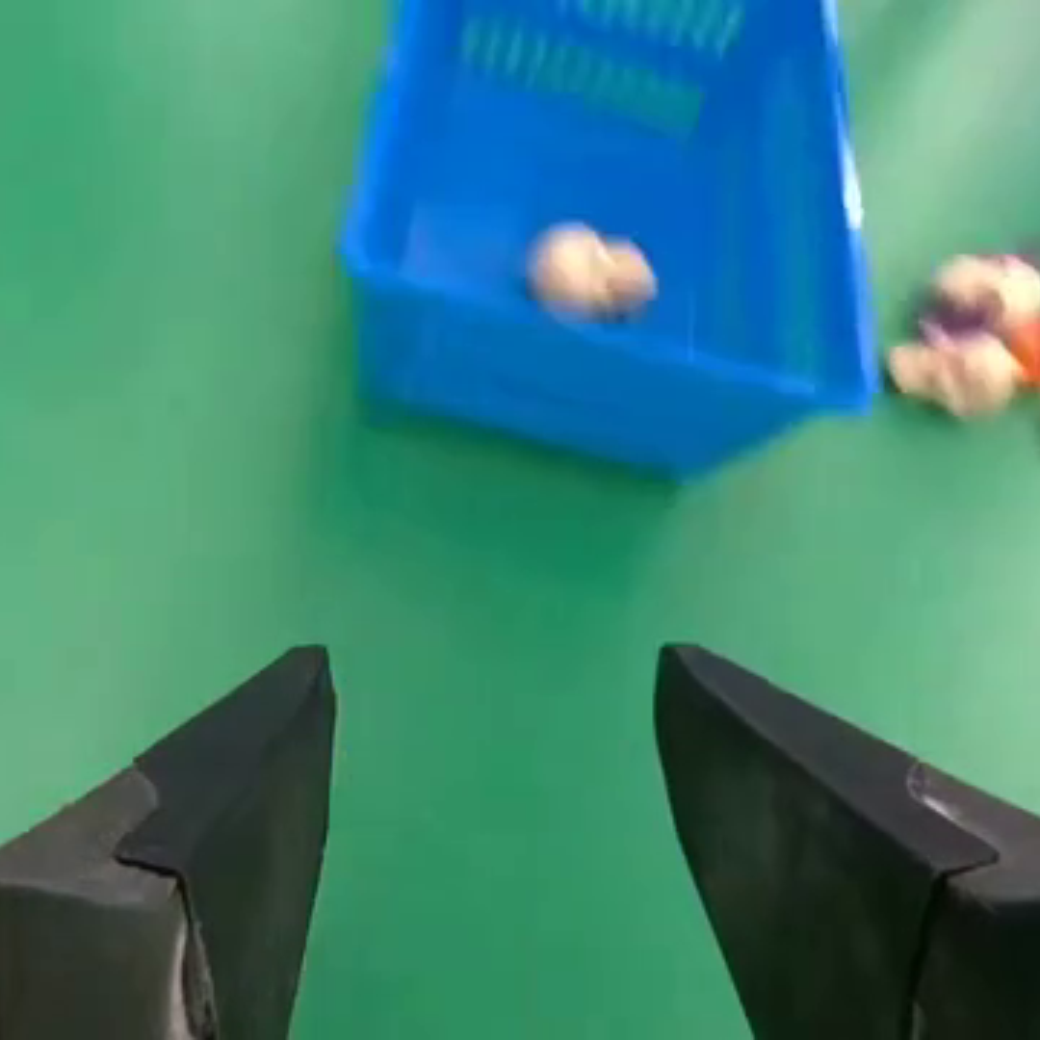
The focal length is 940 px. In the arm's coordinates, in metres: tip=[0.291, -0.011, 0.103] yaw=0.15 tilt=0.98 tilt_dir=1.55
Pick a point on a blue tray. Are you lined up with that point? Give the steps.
Blue tray: pixel (613, 200)
Going straight down, the gripper lands at: (352, 874)
Gap right in the picture ≈ 0.069 m
Gap up in the picture ≈ 0.196 m
Picture right, in the arm's axes = (cos(yaw), sin(yaw)) = (cos(0.15), sin(0.15)) = (0.989, 0.149)
Picture up, in the arm's axes = (-sin(yaw), cos(yaw)) = (-0.149, 0.989)
Move = gap right * picture right + gap up * picture up = 0.069 * (0.989, 0.149) + 0.196 * (-0.149, 0.989) = (0.039, 0.204) m
New position = tip + move = (0.291, -0.011) + (0.039, 0.204) = (0.330, 0.193) m
Distance to move = sqrt(0.039^2 + 0.204^2) = 0.208 m
Lined up (within 0.02 m)? 0.208 >= 0.02, so no
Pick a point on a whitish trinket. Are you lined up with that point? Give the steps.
Whitish trinket: pixel (587, 273)
Going straight down, the gripper lands at: (352, 874)
Gap right in the picture ≈ 0.049 m
Gap up in the picture ≈ 0.141 m
Picture right, in the arm's axes = (cos(yaw), sin(yaw)) = (cos(0.15), sin(0.15)) = (0.989, 0.149)
Picture up, in the arm's axes = (-sin(yaw), cos(yaw)) = (-0.149, 0.989)
Move = gap right * picture right + gap up * picture up = 0.049 * (0.989, 0.149) + 0.141 * (-0.149, 0.989) = (0.027, 0.147) m
New position = tip + move = (0.291, -0.011) + (0.027, 0.147) = (0.318, 0.136) m
Distance to move = sqrt(0.027^2 + 0.147^2) = 0.149 m
Lined up (within 0.02 m)? 0.149 >= 0.02, so no
